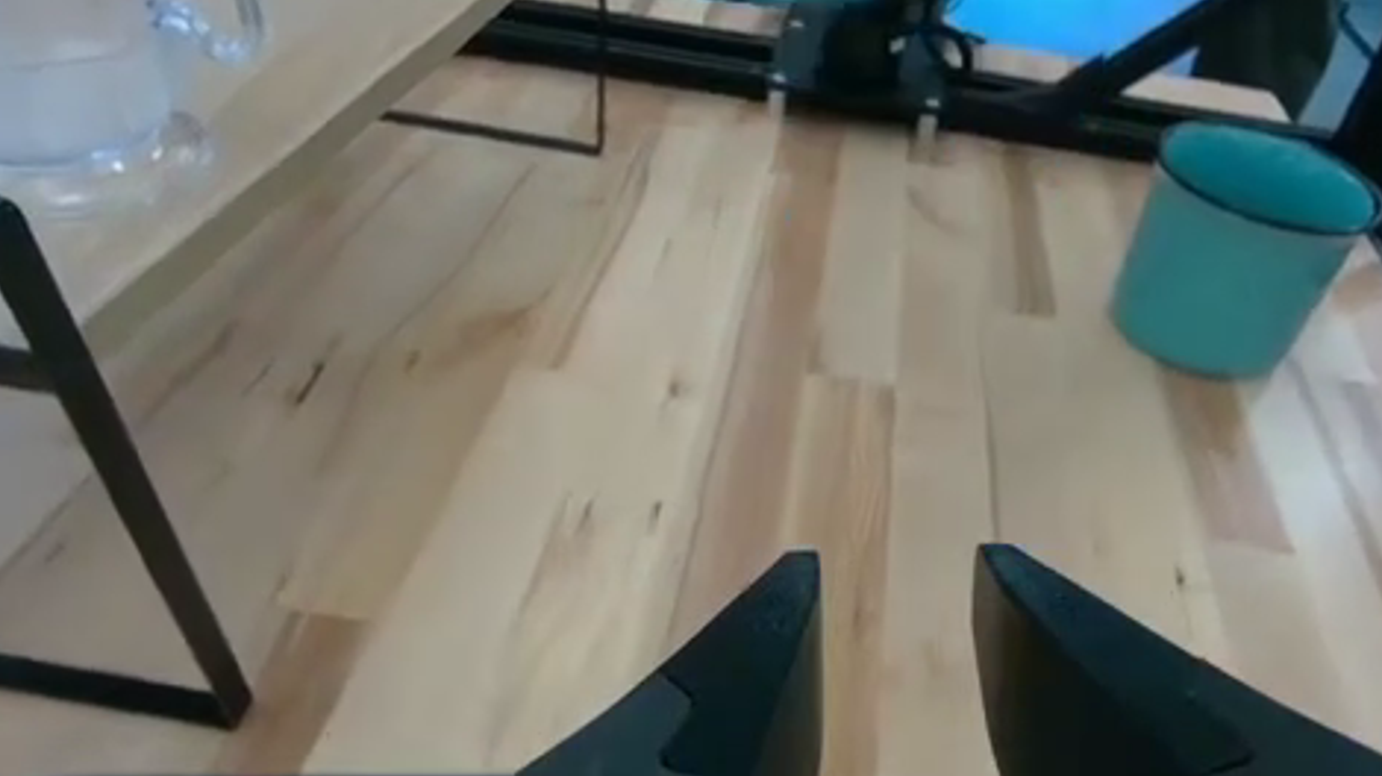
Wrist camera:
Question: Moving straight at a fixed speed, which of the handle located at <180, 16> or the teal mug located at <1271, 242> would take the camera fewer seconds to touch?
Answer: the handle

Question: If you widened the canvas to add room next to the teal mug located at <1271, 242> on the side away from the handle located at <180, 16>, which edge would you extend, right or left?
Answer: right

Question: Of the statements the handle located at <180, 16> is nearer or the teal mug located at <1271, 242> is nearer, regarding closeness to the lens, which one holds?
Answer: the handle is nearer

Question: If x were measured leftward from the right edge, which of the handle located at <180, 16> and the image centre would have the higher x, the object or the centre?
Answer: the object

